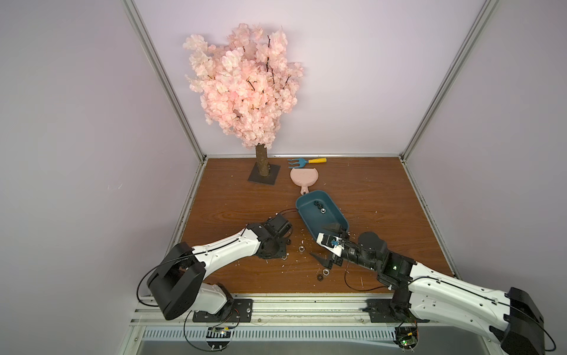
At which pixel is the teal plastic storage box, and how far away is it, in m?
(314, 208), 1.013 m
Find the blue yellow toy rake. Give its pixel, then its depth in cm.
(301, 162), 120.4 cm
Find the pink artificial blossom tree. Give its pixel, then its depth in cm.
(245, 80), 65.5 cm
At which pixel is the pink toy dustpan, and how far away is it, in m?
(305, 178), 1.128 m
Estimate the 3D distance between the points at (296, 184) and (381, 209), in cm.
43.0
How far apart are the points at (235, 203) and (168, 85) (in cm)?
59.5
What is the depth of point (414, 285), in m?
0.519
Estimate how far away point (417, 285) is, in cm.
51.6
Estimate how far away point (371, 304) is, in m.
0.758
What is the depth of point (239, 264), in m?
0.857
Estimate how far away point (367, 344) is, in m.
0.692
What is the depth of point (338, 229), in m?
0.684
